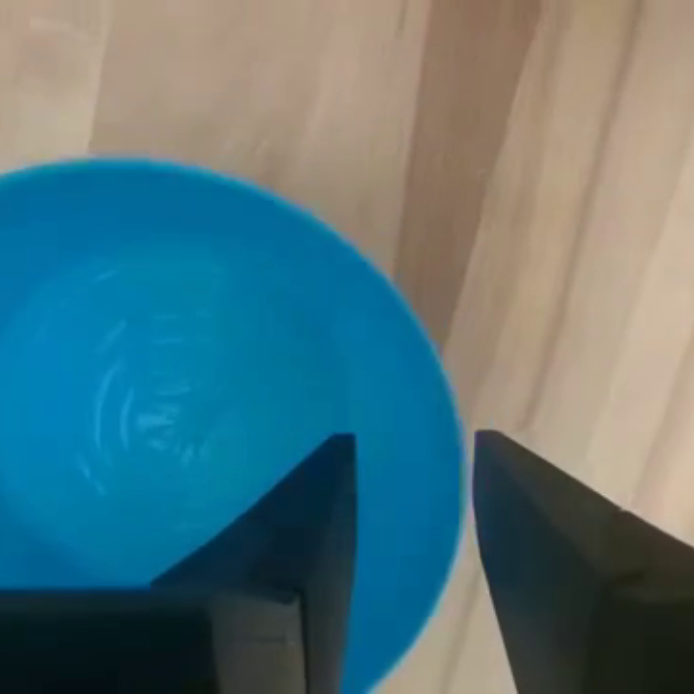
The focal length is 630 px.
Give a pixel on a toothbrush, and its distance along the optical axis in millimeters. can't see any toothbrush
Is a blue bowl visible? yes
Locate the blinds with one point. blinds not found
